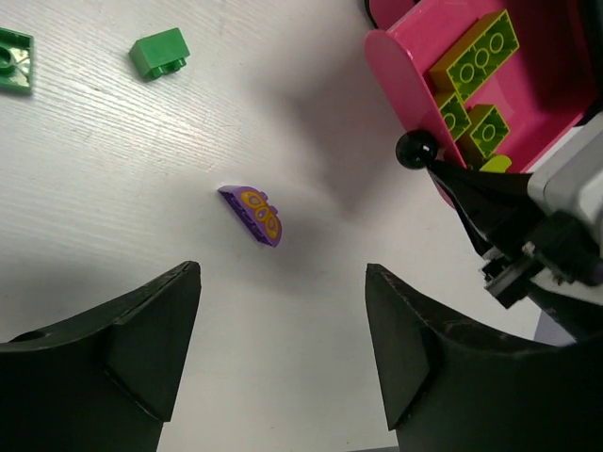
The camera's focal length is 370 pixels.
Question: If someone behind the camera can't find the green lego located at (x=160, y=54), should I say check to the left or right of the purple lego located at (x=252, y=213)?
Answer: Left.

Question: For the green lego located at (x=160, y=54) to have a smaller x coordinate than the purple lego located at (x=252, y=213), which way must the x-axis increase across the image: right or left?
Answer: Right.

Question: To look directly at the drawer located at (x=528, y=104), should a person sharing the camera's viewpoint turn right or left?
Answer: Right.

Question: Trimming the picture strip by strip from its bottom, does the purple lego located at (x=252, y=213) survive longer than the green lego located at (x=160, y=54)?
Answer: No.

